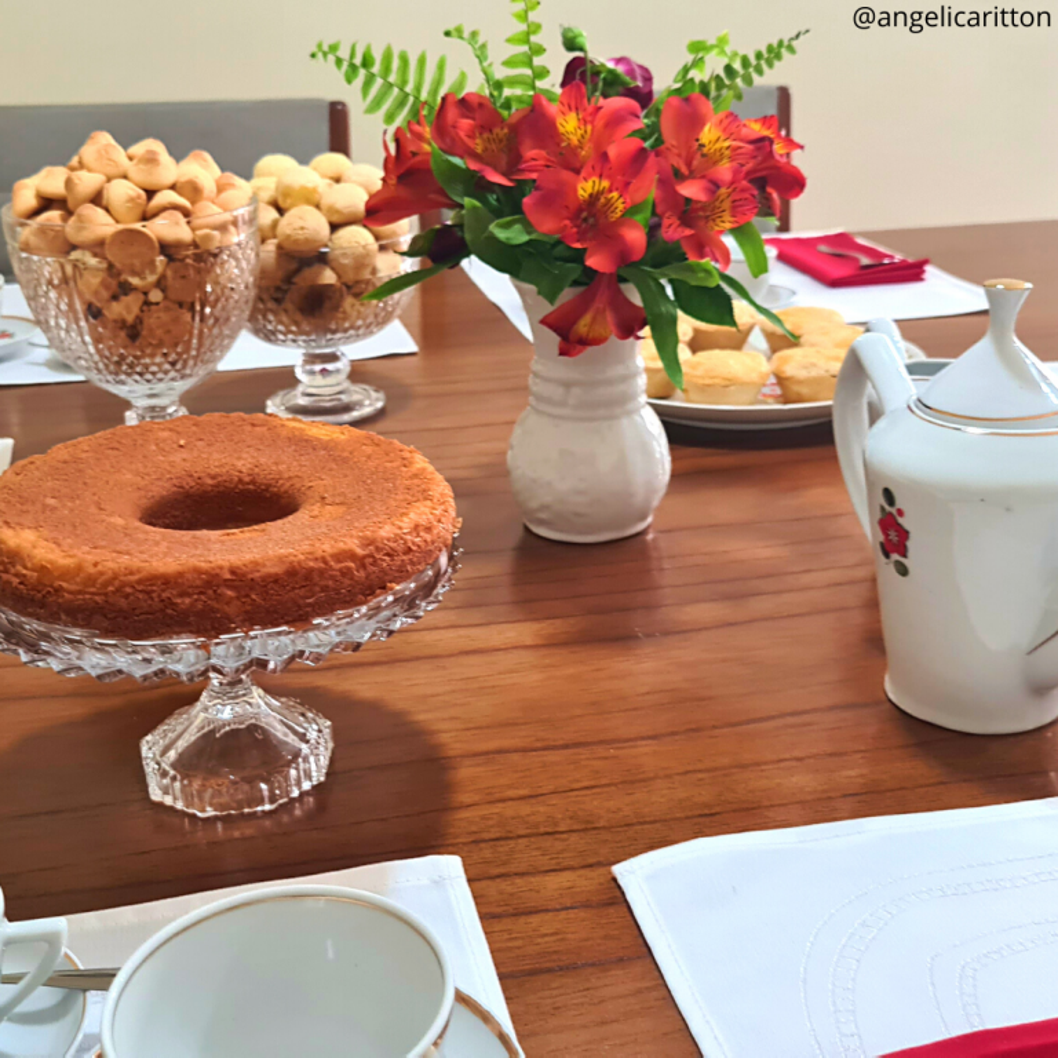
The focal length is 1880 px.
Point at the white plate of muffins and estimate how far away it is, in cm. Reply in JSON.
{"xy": [755, 371], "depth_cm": 139.9}
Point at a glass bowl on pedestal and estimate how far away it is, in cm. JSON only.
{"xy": [328, 320], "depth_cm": 147.3}
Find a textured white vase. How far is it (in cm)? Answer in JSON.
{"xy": [587, 440], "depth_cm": 123.3}
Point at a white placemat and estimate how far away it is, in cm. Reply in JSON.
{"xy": [806, 289], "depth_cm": 176.2}
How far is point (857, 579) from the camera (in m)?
1.199
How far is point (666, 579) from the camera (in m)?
1.208
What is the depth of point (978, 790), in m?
1.011
